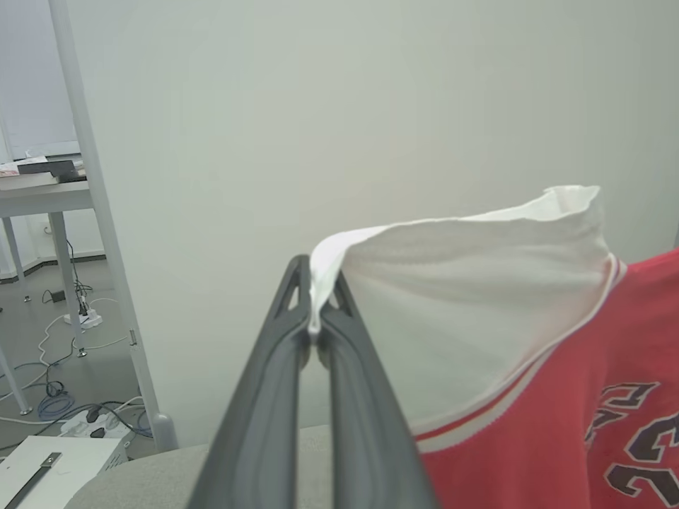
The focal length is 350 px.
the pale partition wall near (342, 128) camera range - 60.3 cm
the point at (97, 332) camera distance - 156.3 cm
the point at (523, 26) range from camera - 60.7 cm
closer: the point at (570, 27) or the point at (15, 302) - the point at (570, 27)
